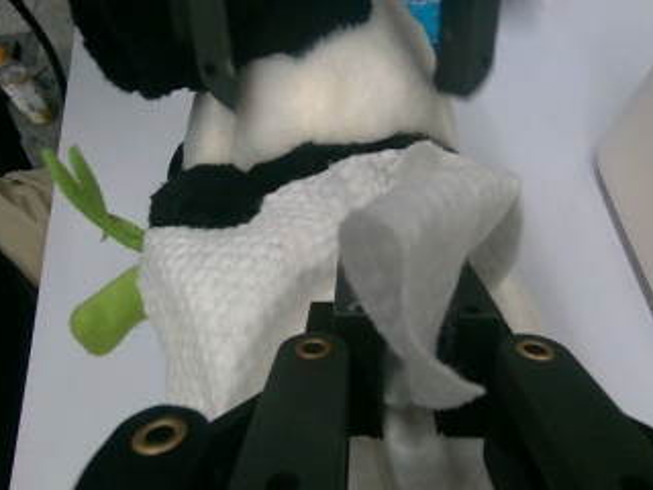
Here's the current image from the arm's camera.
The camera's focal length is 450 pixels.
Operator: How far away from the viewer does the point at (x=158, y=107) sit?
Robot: Maybe 30.6 centimetres.
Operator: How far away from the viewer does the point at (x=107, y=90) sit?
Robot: Maybe 31.2 centimetres.
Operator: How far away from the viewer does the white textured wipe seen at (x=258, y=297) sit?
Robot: Maybe 9.5 centimetres.
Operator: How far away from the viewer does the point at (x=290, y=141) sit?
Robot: Maybe 13.2 centimetres.
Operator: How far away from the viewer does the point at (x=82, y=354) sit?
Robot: Maybe 22.7 centimetres.
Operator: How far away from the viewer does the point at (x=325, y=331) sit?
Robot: Maybe 7.7 centimetres.
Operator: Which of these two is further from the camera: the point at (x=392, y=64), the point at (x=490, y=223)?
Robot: It would be the point at (x=392, y=64).
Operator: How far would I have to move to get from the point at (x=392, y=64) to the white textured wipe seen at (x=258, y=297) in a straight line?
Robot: Roughly 8.5 centimetres.
